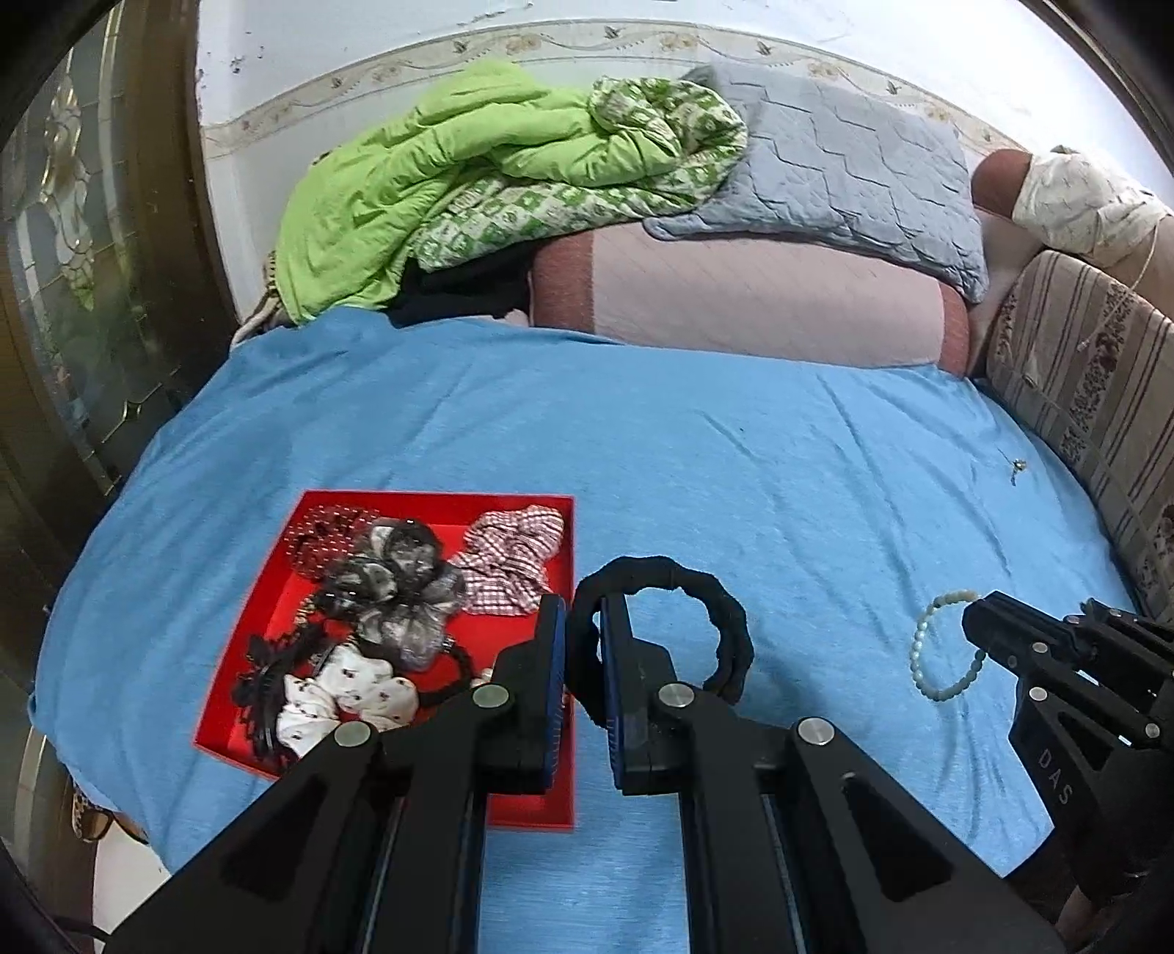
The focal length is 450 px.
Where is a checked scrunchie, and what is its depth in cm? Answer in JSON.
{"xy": [514, 558], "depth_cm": 29.4}
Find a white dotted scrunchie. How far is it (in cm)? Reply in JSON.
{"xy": [345, 690], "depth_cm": 21.1}
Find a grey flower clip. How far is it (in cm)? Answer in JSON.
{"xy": [400, 588], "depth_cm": 24.6}
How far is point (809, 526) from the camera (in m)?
0.361
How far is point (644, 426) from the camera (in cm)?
46.7
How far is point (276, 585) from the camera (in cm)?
28.1
